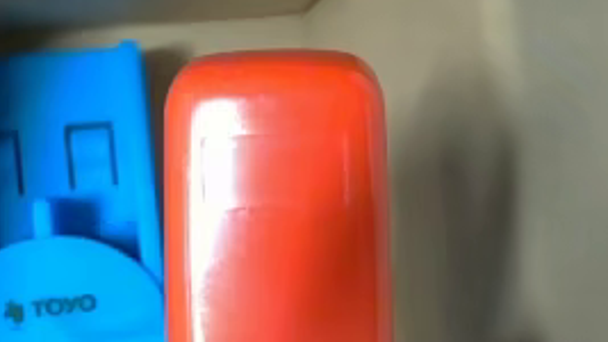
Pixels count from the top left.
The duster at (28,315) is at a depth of sixteen centimetres.
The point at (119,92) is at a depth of eighteen centimetres.
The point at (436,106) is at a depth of fourteen centimetres.
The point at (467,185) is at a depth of fourteen centimetres.
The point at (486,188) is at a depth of thirteen centimetres.
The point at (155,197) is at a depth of eighteen centimetres.
